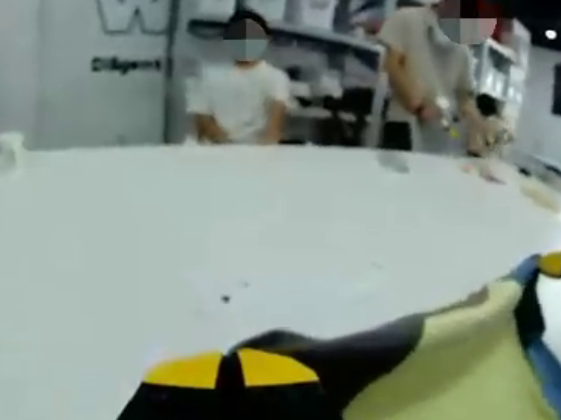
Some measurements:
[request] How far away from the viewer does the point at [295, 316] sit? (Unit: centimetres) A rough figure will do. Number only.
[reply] 35
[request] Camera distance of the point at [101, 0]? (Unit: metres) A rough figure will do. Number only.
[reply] 1.74
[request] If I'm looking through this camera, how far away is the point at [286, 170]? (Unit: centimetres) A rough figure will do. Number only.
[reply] 79
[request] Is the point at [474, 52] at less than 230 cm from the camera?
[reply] No
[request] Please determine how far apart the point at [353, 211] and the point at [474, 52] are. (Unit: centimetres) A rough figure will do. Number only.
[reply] 351
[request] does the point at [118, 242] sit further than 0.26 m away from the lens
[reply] Yes
